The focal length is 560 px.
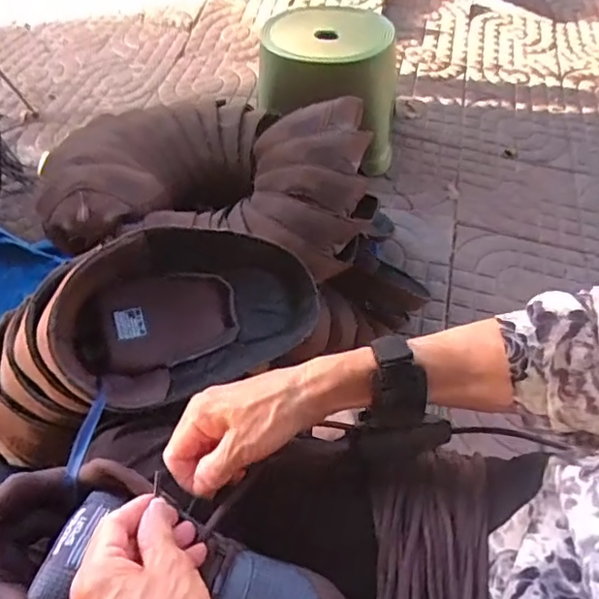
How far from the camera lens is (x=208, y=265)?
0.52 metres

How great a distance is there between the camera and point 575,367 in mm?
339

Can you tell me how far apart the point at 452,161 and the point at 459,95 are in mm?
251

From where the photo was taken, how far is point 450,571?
0.37 meters

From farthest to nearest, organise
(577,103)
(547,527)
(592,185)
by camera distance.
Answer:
(577,103) > (592,185) > (547,527)

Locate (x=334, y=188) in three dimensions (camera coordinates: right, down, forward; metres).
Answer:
(0.047, -0.149, 0.752)

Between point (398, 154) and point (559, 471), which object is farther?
point (398, 154)

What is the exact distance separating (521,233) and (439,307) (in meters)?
0.28

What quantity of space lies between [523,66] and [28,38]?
5.115 feet

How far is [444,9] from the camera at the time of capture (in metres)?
1.71

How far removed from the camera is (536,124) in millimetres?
1369

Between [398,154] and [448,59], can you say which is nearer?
[398,154]

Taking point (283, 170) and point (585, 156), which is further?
point (585, 156)

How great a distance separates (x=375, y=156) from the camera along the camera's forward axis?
1.23m

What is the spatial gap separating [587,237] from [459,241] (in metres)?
0.28

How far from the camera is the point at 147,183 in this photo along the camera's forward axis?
701 mm

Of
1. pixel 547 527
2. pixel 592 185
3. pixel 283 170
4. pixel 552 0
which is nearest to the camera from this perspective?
pixel 547 527

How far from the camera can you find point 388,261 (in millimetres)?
1024

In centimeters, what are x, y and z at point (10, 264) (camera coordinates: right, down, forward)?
(-55.0, -6.7, 106.5)

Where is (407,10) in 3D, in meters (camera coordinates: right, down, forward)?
(0.323, -0.864, 1.674)

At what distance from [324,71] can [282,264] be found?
2.255 feet

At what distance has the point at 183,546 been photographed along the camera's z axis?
356mm

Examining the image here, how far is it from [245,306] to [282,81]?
769 millimetres
